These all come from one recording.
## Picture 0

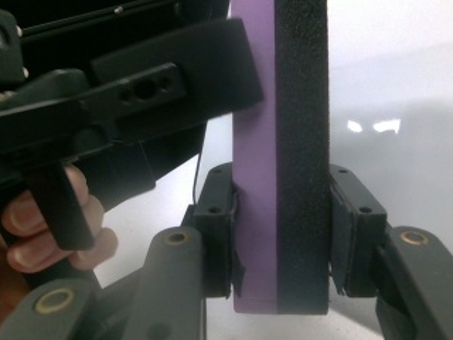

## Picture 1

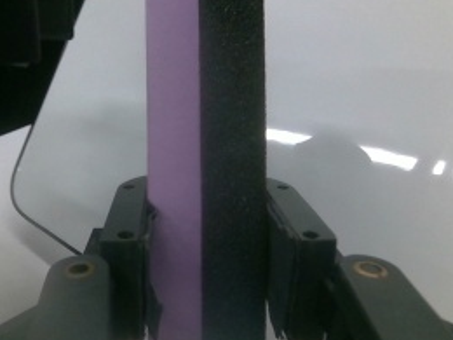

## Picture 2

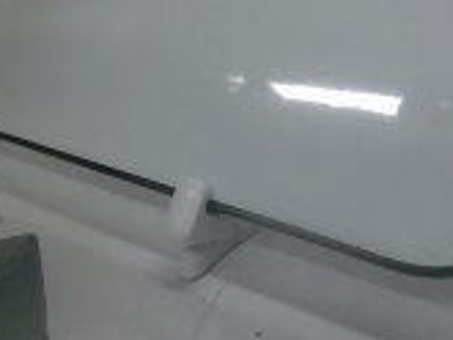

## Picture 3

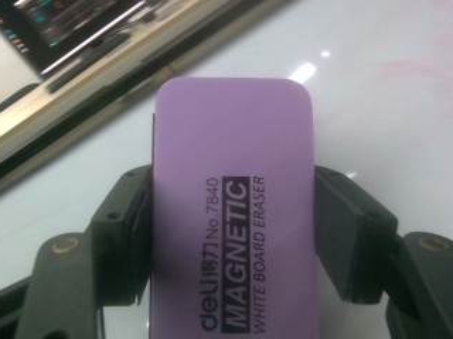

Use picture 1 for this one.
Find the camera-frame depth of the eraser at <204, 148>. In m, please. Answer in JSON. {"estimate_m": 0.076}
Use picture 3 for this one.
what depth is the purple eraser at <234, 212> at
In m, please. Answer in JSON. {"estimate_m": 0.086}
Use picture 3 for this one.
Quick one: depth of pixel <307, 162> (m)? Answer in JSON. {"estimate_m": 0.089}
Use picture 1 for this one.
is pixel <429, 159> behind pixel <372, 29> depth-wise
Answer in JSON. {"estimate": false}
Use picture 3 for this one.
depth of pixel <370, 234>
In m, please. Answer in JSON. {"estimate_m": 0.069}
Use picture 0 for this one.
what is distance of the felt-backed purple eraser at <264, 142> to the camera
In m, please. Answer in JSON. {"estimate_m": 0.077}
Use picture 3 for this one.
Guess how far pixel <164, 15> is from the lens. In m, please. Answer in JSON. {"estimate_m": 1.389}
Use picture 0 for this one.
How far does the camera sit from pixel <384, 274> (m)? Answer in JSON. {"estimate_m": 0.063}
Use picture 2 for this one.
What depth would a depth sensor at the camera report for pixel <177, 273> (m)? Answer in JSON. {"estimate_m": 0.219}
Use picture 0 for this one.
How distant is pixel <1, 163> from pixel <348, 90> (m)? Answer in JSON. {"estimate_m": 0.172}
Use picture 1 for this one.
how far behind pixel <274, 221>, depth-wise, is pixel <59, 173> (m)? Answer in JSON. {"estimate_m": 0.178}
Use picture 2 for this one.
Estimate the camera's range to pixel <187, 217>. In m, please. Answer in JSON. {"estimate_m": 0.202}
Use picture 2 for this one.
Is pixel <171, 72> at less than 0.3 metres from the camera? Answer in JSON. {"estimate": true}
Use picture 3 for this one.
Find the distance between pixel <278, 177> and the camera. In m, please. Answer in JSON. {"estimate_m": 0.088}
